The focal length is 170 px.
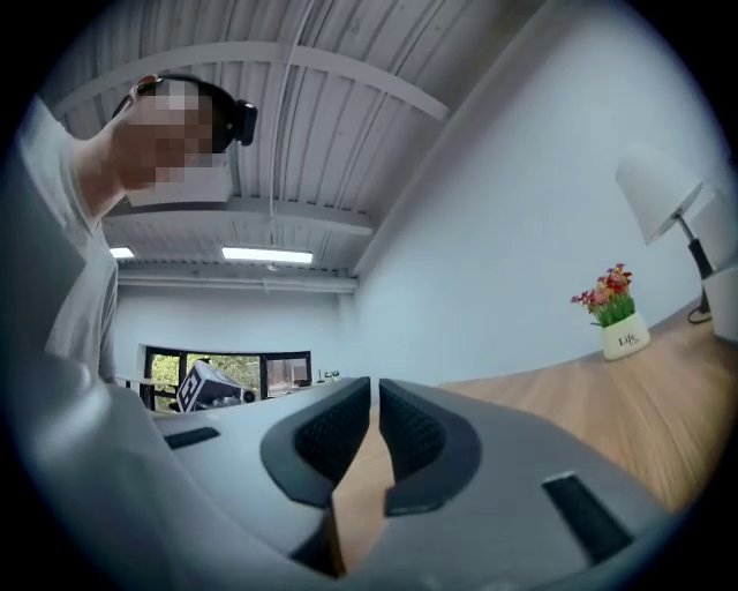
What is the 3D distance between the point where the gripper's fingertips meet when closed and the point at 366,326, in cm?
286.5

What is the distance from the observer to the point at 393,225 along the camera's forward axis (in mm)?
2215

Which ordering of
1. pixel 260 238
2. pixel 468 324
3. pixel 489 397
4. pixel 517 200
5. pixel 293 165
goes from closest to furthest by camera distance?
pixel 489 397 < pixel 517 200 < pixel 468 324 < pixel 293 165 < pixel 260 238

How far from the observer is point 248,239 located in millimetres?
2421

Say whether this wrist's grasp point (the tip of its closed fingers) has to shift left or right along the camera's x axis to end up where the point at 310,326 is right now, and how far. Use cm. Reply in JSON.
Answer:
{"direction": "left", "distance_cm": 123.9}

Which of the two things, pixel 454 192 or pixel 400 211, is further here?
pixel 400 211

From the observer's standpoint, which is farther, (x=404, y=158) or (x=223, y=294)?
(x=223, y=294)

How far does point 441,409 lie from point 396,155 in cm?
239.9

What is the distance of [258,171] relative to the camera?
160.3cm

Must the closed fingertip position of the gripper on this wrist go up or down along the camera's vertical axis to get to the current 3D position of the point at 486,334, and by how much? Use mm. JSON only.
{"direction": "down", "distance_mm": 226}

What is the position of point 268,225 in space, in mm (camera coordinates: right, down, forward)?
(-1525, -1012, 2263)

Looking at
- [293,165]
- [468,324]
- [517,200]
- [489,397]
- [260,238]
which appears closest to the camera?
[489,397]

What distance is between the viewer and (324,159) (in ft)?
5.543

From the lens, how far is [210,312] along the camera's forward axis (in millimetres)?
2716

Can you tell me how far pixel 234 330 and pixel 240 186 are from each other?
257.3 centimetres

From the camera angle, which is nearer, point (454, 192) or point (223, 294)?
point (454, 192)

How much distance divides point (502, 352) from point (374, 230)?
2156 mm

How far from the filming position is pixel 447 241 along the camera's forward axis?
1.409 m

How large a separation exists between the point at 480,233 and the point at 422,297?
2.641 ft

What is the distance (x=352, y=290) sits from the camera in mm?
3590

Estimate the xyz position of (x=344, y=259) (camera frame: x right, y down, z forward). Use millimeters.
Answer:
(-538, -697, 3419)

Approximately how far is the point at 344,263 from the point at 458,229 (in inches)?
101.94

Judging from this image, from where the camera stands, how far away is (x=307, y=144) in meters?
1.480

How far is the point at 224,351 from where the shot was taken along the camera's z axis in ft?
8.673

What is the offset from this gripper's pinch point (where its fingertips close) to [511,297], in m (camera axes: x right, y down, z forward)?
(0.883, -0.032, 0.807)

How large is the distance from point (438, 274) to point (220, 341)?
3.851 metres

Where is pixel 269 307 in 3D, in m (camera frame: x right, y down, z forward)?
(-2.066, 0.279, 3.232)
